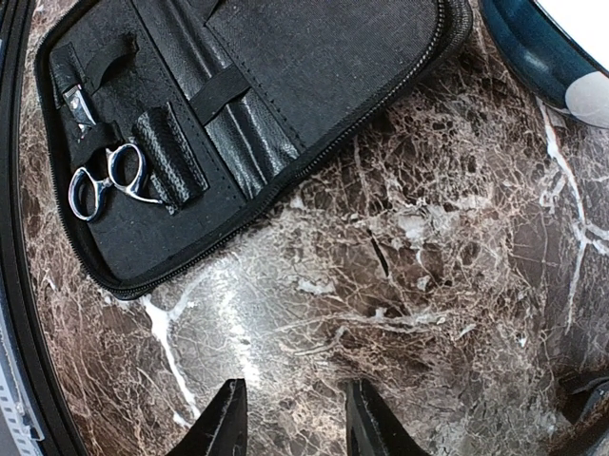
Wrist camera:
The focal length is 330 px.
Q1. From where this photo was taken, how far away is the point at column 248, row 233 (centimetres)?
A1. 14.7 cm

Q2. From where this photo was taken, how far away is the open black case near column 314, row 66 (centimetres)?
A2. 11.8 cm

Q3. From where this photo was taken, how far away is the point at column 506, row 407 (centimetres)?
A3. 11.9 cm

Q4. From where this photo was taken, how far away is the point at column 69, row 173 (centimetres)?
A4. 15.9 cm

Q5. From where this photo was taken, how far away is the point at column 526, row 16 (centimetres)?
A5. 7.3 cm

